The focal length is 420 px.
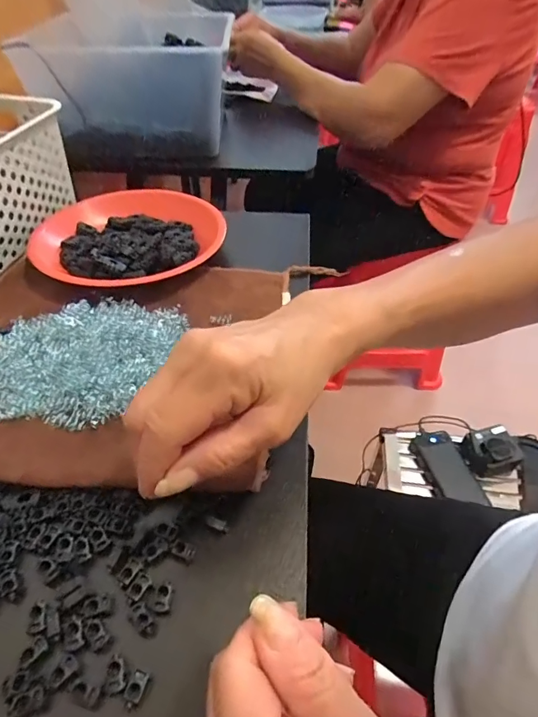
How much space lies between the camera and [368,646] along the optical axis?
0.438m

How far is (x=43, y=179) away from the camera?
1.487ft

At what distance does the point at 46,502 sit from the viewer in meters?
0.261

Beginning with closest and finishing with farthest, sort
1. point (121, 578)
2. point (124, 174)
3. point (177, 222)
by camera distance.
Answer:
point (121, 578), point (177, 222), point (124, 174)

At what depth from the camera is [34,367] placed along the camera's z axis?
31.5cm

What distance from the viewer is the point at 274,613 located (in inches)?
6.60

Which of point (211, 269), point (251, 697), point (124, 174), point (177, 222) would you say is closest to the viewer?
point (251, 697)

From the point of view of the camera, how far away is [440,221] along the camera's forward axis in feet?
3.021

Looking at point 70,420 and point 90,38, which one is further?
point 90,38

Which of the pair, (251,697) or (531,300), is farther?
(531,300)

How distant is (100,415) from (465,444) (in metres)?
0.666

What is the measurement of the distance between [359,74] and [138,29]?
546 mm

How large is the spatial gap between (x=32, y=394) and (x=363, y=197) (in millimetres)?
759

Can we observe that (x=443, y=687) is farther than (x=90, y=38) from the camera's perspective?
No

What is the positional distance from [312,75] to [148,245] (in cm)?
61.4

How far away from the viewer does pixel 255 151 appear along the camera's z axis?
93.3 centimetres

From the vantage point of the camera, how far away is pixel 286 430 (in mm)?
210

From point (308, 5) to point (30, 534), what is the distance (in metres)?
2.060

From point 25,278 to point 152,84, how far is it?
0.359 m

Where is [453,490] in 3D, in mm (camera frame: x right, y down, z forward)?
(319, 228, 734)

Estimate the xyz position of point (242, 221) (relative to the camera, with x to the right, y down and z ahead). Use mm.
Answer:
(-36, -185, 575)

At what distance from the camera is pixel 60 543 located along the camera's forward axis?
0.802 feet

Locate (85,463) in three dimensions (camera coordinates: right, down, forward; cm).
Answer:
(-11.7, 6.7, 27.1)
